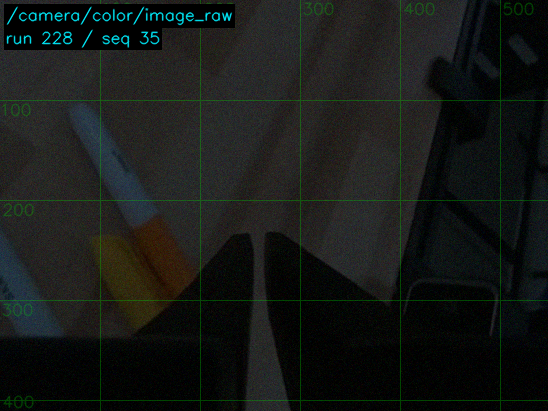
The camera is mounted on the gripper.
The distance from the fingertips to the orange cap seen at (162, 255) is 5.8 cm.
